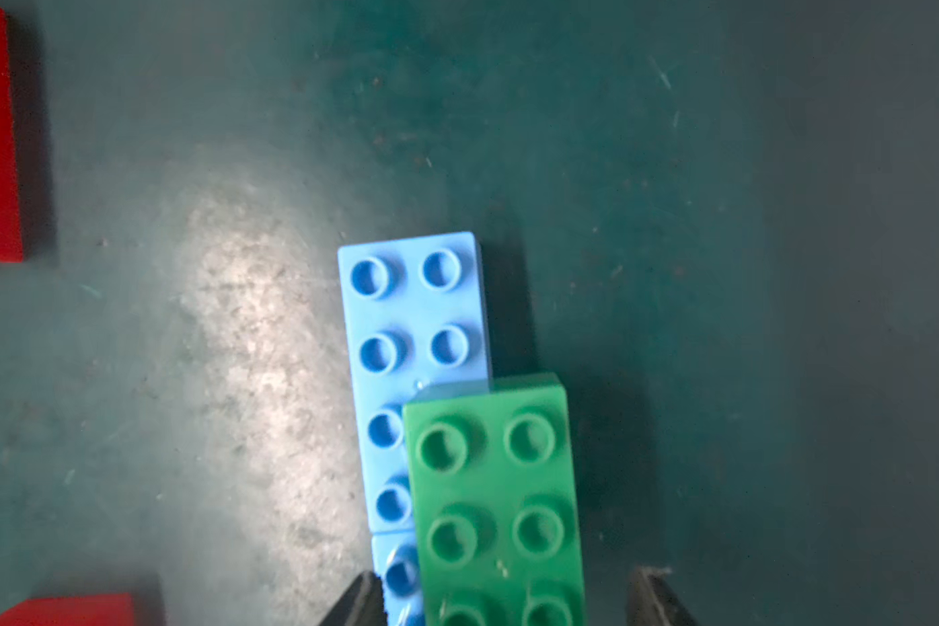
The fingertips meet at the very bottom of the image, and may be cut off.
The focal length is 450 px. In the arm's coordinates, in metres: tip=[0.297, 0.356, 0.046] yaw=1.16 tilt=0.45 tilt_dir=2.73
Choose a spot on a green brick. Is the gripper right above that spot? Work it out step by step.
Green brick: pixel (498, 546)
Where the gripper would land: (490, 603)
Error right in the image ≈ 0.002 m
Error up in the image ≈ 0.014 m
Image right, in the arm's axes = (cos(yaw), sin(yaw)) = (cos(1.16), sin(1.16)) = (0.399, 0.917)
Image up, in the arm's axes = (-sin(yaw), cos(yaw)) = (-0.917, 0.399)
Move = error right × image right + error up × image up = 0.002 × (0.399, 0.917) + 0.014 × (-0.917, 0.399) = (-0.012, 0.007) m
Goal = tip + move = (0.297, 0.356) + (-0.012, 0.007) = (0.285, 0.363) m
Length of the move = √((-0.012)² + 0.007²) = 0.014 m
Lined up (within 0.02 m)? 0.014 < 0.02, so yes
